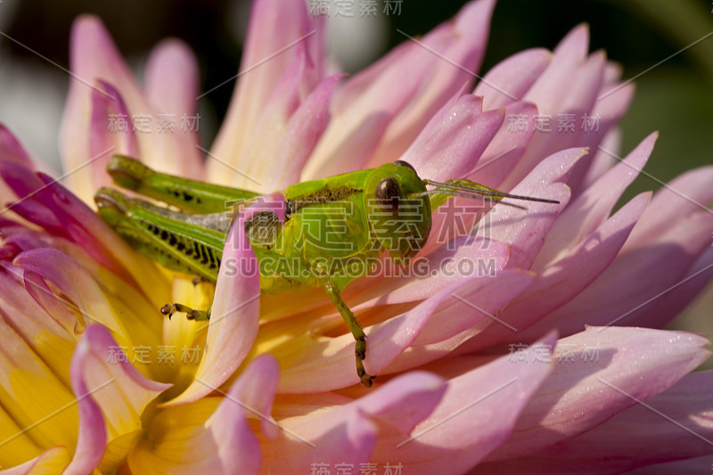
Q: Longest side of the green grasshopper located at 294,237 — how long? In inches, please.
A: 1.1
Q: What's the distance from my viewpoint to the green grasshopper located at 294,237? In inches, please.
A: 2.7
